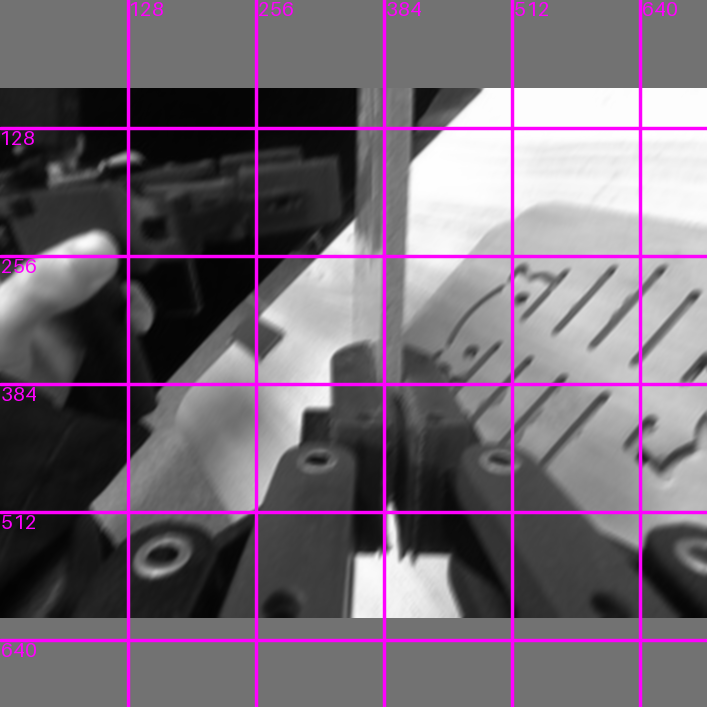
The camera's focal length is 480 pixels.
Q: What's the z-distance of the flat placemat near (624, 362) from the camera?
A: 15.7 cm
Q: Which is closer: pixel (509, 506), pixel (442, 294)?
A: pixel (509, 506)
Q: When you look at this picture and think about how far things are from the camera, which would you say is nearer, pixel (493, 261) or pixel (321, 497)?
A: pixel (321, 497)
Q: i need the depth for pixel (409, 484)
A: 8.2 cm
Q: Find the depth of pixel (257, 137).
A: 111.2 cm
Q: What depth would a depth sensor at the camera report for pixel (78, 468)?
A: 20.4 cm
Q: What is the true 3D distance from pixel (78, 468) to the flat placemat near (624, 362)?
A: 21.8 cm
